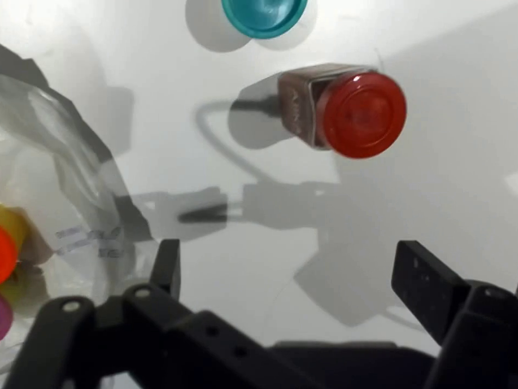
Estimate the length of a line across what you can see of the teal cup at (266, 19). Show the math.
Physical span ≈ 4.1 cm
Edge pixels: (228, 19), (299, 19)
Span in the image = 299 - 228 = 71 px
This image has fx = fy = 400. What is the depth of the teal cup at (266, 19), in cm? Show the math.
Depth = focal length * physical span / span in the image = 400 * 4.1 / 71 = 23.1 cm
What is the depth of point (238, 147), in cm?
31.4
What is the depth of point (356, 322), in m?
0.379
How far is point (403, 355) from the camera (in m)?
0.093
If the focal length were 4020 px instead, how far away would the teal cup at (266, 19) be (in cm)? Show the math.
Depth = focal length * physical span / span in the image = 4020 * 4.1 / 71 = 232.1 cm
